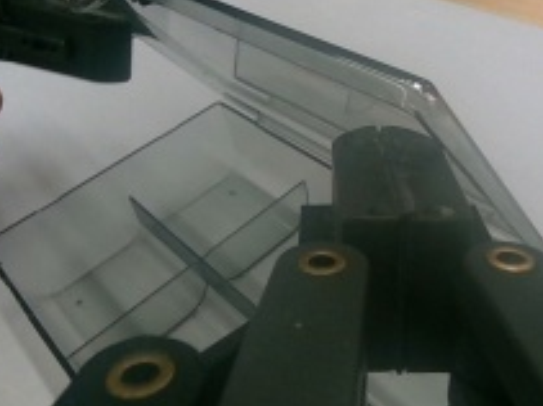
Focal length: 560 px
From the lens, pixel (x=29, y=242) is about 25 cm away.
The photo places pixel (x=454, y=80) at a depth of 33 cm.
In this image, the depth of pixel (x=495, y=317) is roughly 6 cm.
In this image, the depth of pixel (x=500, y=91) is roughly 32 cm.
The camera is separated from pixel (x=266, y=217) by 25 cm.
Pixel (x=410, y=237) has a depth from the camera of 8 cm.
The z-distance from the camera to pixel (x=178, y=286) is 24 cm.
